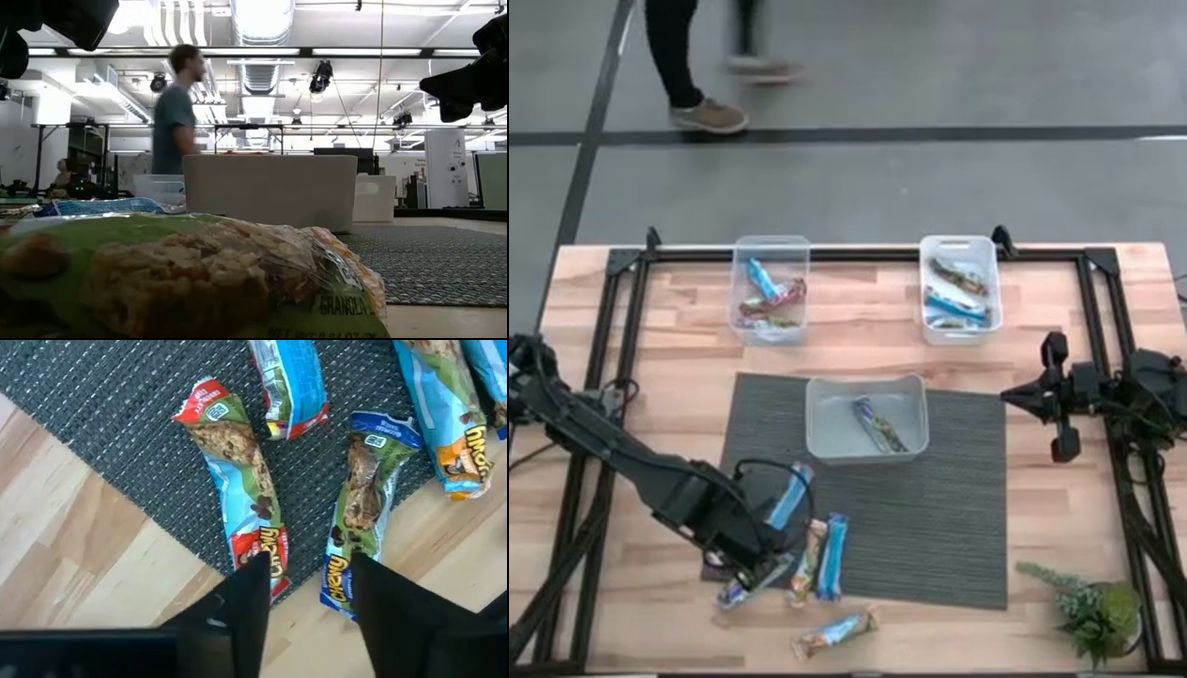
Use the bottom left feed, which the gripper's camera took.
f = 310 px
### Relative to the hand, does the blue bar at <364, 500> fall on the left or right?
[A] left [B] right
[B]

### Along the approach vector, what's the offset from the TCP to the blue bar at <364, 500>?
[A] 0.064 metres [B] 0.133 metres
[A]

